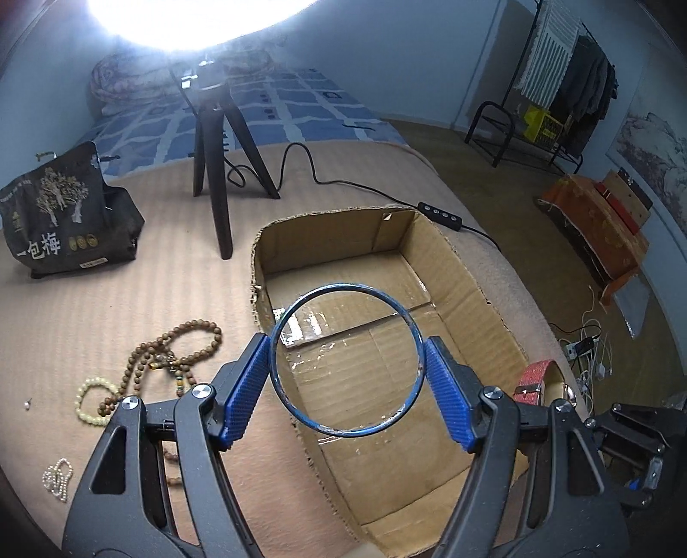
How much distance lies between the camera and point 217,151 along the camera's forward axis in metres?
0.21

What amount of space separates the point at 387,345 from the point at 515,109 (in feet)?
7.36

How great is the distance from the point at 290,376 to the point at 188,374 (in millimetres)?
86

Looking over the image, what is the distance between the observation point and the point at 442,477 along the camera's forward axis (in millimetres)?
153

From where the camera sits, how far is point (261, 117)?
21.13 inches

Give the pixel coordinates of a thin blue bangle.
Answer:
[301,412]

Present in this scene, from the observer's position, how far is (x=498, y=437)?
0.169 feet

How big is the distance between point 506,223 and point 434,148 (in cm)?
64.1

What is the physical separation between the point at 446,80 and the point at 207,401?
200.0 cm

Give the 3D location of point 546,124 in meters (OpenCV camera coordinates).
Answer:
(1.467, -1.067, 1.273)

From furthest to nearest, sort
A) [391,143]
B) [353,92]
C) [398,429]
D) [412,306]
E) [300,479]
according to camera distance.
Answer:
[353,92] → [391,143] → [412,306] → [398,429] → [300,479]

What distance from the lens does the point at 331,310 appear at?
9.15 inches

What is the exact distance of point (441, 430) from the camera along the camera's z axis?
0.18 m

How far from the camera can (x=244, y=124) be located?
0.23 metres

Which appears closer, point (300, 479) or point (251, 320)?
point (300, 479)

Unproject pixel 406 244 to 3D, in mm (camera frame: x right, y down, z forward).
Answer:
(67, -29, 281)

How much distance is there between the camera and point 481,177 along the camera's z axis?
1249mm

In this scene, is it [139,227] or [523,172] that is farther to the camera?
[523,172]
